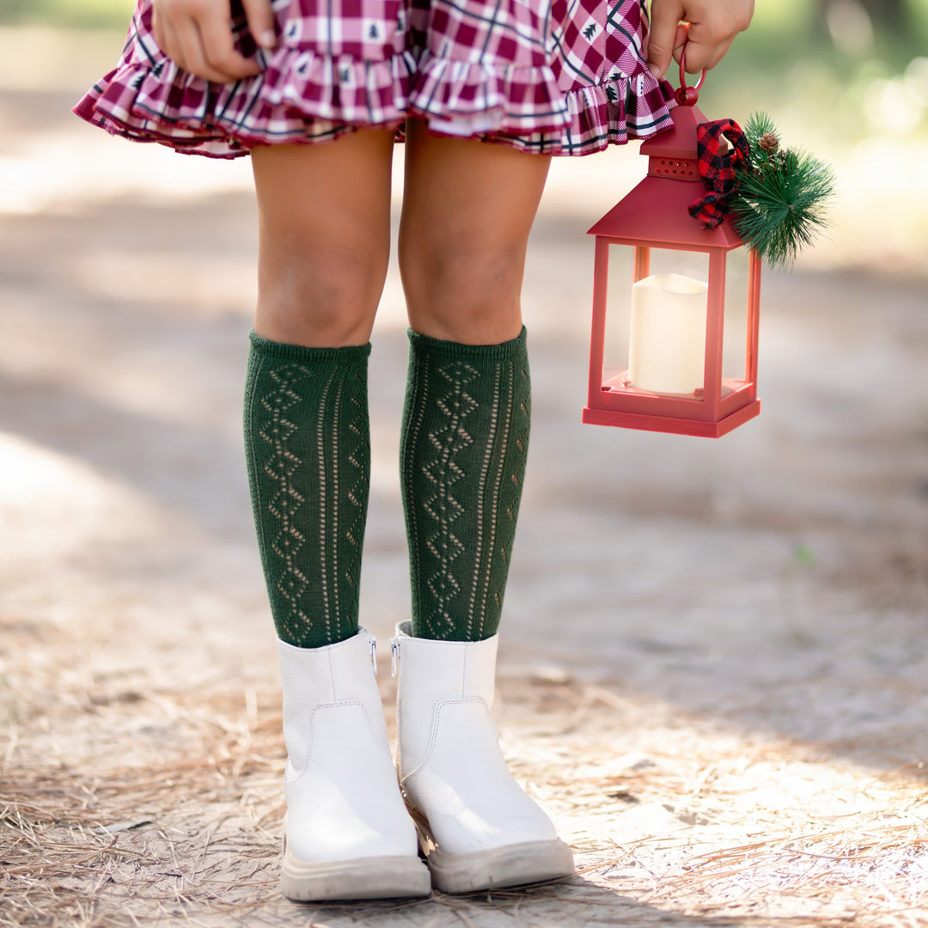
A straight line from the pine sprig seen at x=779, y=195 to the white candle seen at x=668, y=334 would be 0.13 meters long.
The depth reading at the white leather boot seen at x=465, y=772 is 1.22 meters.
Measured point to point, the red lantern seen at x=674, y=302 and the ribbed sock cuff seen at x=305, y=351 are 0.29 meters apart.
